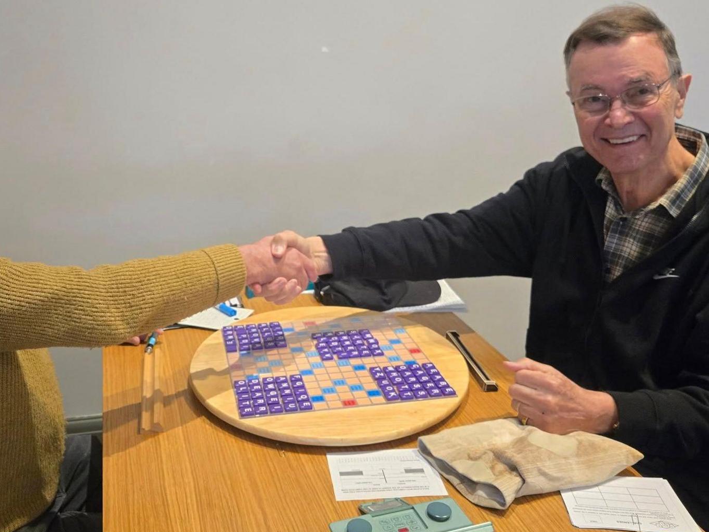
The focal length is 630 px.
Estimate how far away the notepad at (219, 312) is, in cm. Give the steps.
Edge pixels: (176, 325), (253, 311)
True span ≈ 20.2 cm
Apparent span = √((253 − 176)² + (325 − 311)²) = 78 px
Distance from the camera = focal length × true span / apparent span = 630 × 20.2 / 78 = 163.2 cm
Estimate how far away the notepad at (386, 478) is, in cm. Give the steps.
Edge pixels: (330, 478), (438, 472)
True span ≈ 17.3 cm
Apparent span = √((438 − 330)² + (478 − 472)²) = 108 px
Distance from the camera = focal length × true span / apparent span = 630 × 17.3 / 108 = 100.9 cm
